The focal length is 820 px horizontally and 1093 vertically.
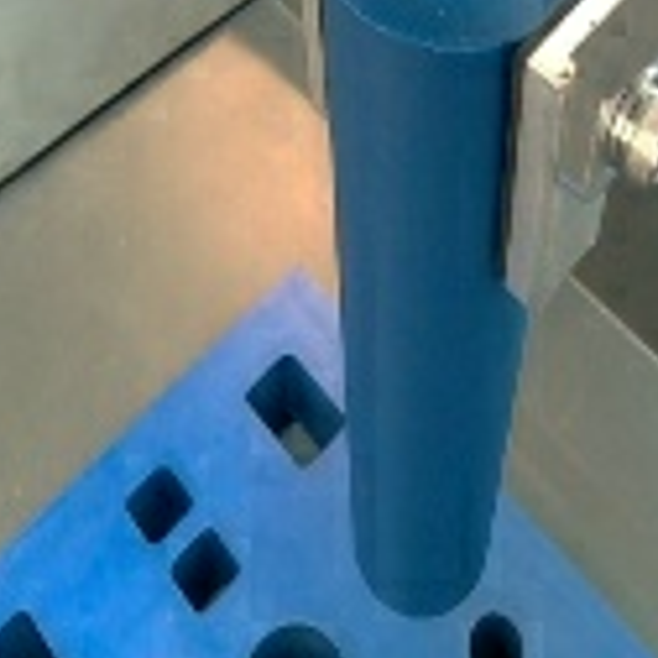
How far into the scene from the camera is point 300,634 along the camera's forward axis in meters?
0.342

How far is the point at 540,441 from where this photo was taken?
425mm

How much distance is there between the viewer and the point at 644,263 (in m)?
0.426

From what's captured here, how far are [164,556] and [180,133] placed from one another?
24.9 centimetres

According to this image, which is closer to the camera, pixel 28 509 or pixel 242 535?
pixel 242 535

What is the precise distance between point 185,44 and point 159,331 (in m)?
0.185

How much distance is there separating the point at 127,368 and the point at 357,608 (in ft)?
0.602

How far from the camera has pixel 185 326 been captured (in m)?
0.467

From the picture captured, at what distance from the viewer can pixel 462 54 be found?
0.111 m

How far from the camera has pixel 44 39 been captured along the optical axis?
52.8 cm

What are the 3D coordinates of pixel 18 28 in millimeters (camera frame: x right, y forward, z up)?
(-190, 519, 139)

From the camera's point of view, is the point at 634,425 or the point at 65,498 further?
the point at 634,425

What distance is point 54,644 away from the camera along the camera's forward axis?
0.337m

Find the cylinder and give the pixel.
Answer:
(430,289)

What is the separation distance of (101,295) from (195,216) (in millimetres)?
66

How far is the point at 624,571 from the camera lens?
0.390m

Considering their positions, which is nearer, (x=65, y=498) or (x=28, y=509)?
(x=65, y=498)

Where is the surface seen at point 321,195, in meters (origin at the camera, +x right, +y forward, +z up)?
(-0.004, 0.509, 0.062)
